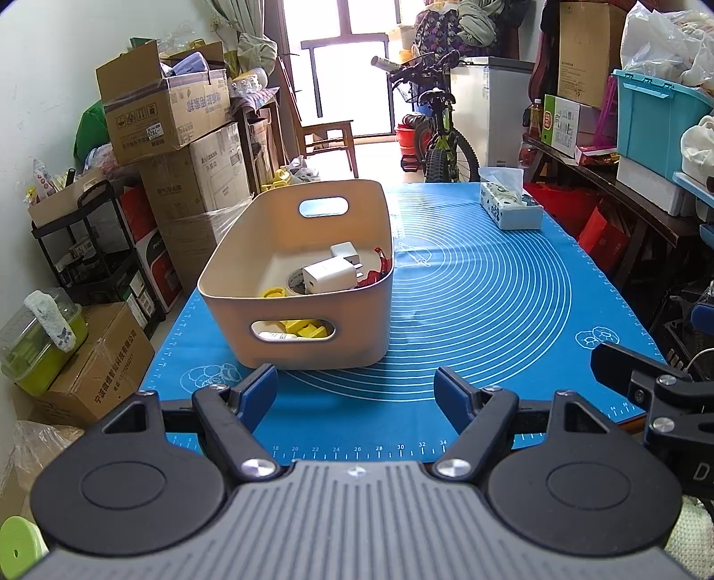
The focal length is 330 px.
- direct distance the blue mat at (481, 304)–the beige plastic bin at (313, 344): 23.7 cm
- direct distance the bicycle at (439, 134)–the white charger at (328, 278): 101.3 cm
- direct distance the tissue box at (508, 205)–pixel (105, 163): 130.0 cm
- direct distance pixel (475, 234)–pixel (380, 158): 228.8 cm
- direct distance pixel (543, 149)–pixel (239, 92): 130.7 cm
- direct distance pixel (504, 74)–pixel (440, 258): 135.1 cm
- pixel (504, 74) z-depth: 123.1 cm
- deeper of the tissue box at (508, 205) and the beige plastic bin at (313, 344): the tissue box
